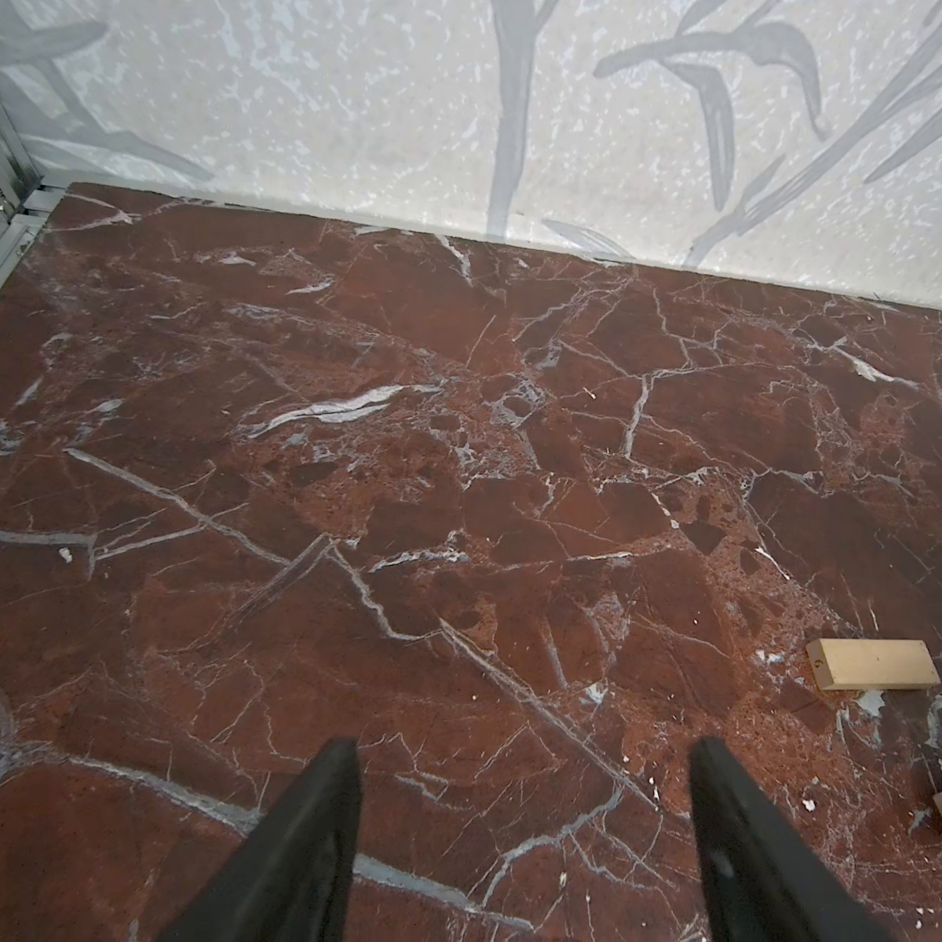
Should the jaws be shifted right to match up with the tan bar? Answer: Yes.
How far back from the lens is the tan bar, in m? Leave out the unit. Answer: 0.313
